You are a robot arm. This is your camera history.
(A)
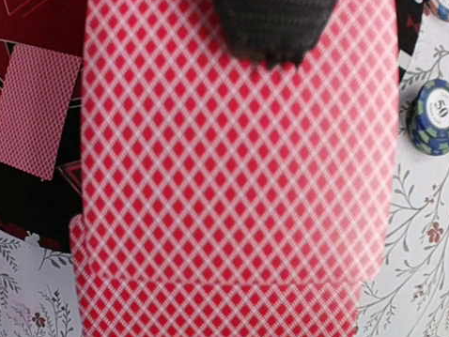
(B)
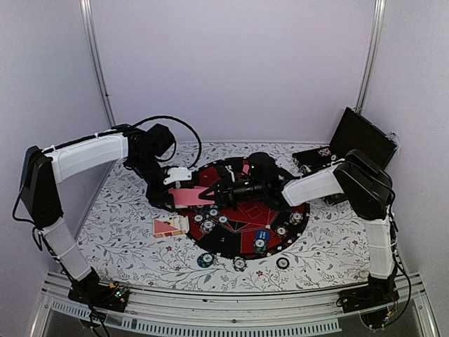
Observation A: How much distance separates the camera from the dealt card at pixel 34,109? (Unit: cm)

19.5 centimetres

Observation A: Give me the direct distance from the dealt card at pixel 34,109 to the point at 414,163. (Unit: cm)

26.8 centimetres

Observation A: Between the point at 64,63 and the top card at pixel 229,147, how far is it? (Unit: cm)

18.6 centimetres

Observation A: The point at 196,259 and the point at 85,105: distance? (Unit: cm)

3.6 centimetres

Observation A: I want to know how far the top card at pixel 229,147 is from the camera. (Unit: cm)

5.7 centimetres

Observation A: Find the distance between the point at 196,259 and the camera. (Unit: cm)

6.1 centimetres

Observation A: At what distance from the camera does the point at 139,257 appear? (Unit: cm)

6.0 centimetres

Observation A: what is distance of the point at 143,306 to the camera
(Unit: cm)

6.2 centimetres

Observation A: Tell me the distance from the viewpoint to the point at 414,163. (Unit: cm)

19.8 centimetres

